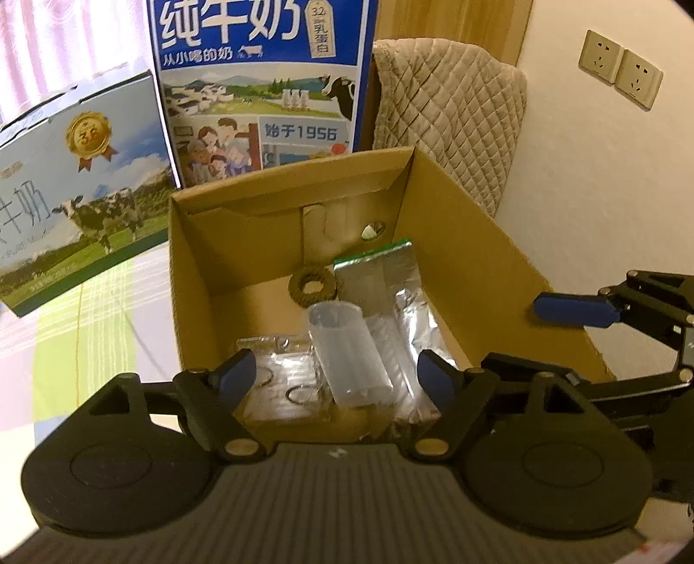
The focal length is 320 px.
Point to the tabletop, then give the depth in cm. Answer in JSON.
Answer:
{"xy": [87, 329], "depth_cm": 26.9}

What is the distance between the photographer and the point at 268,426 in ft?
0.767

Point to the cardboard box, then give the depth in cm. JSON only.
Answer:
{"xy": [459, 242], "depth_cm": 25.7}

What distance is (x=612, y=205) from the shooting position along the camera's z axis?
1.499 ft

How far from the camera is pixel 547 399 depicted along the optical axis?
0.075 m

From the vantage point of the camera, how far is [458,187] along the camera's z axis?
0.237 metres

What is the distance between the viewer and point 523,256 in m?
0.194

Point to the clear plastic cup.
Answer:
(349, 354)

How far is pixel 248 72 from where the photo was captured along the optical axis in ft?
0.860

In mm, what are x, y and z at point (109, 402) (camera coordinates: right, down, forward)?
(-68, 37, 73)

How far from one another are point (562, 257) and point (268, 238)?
667 mm

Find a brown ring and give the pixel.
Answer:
(312, 286)

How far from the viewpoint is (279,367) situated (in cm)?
24.6

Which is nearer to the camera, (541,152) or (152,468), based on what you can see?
(152,468)

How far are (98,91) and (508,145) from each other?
0.718 m

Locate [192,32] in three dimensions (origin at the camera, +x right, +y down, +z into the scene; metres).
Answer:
(-0.141, -0.237, 0.223)

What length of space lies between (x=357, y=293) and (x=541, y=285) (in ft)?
0.530

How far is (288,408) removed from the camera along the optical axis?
0.236m

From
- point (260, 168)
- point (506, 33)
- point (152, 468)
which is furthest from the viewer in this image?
point (506, 33)

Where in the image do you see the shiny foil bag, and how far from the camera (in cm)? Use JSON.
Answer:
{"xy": [401, 303], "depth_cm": 25.4}

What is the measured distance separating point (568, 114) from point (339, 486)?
2.382ft

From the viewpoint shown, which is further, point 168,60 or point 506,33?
point 506,33
